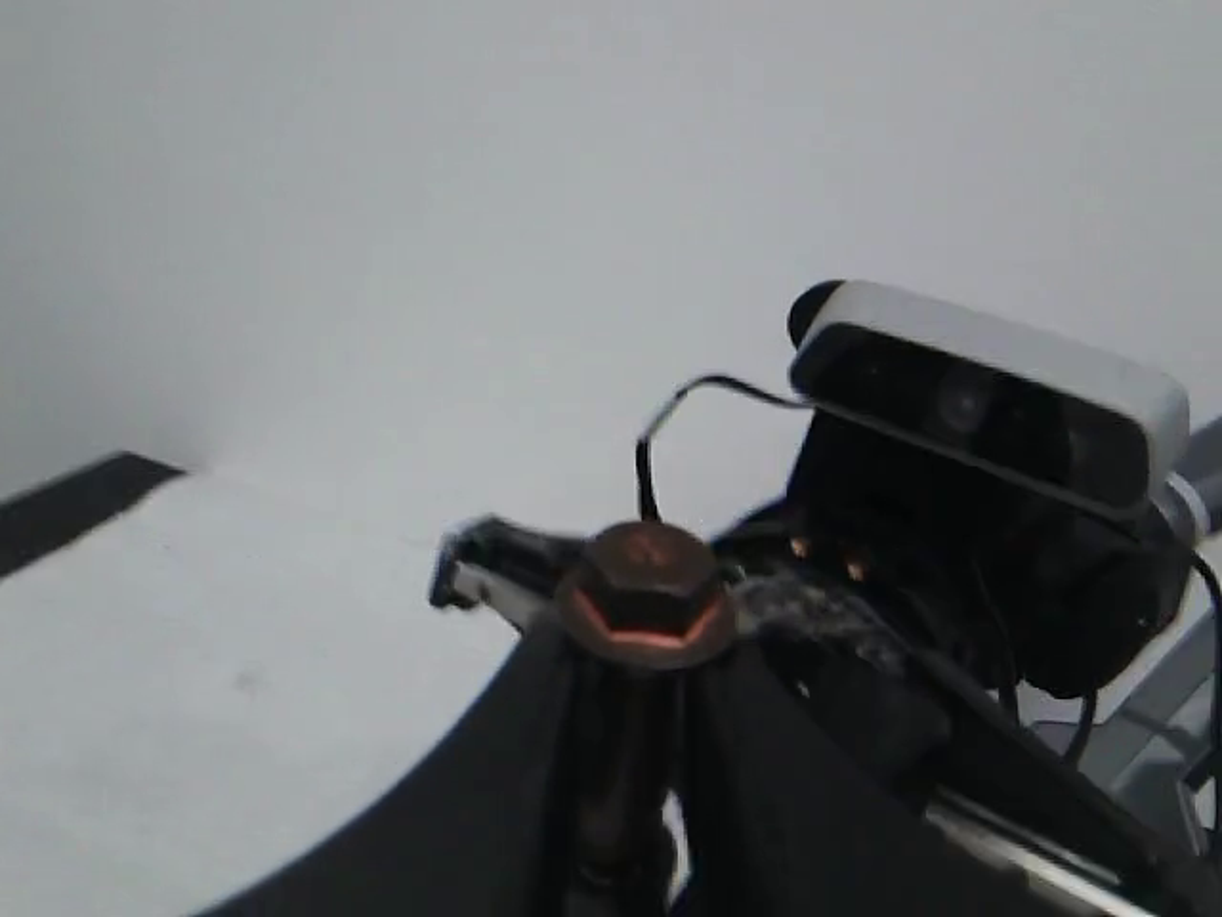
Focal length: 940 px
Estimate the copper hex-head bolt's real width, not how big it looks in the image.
0.8 in.
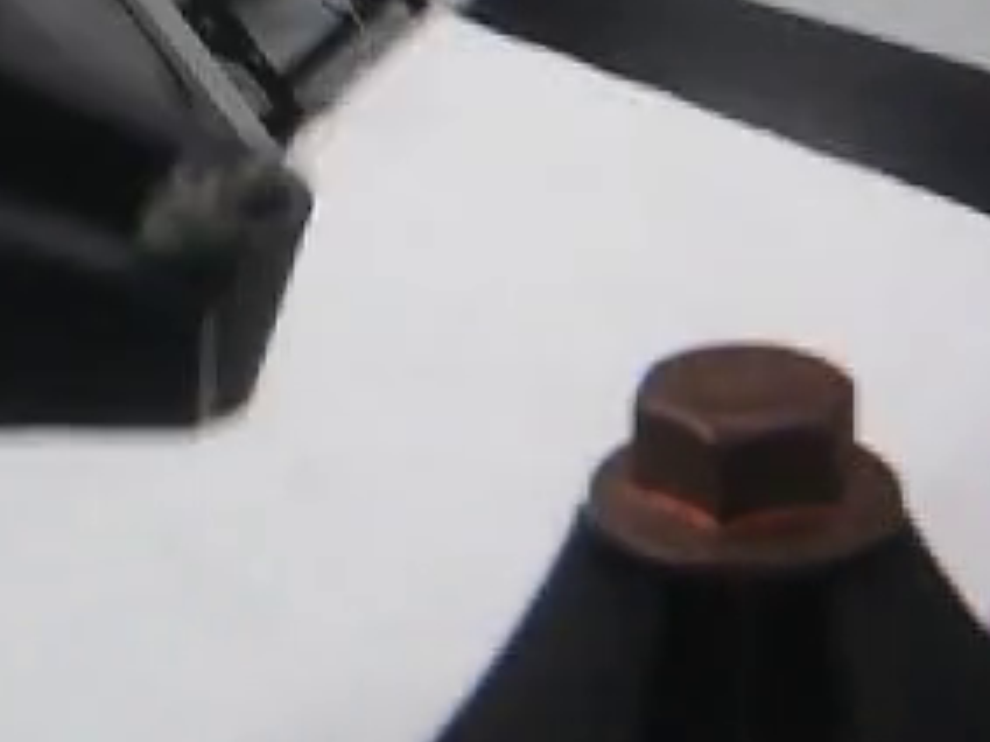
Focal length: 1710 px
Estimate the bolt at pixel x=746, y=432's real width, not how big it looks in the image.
0.5 in.
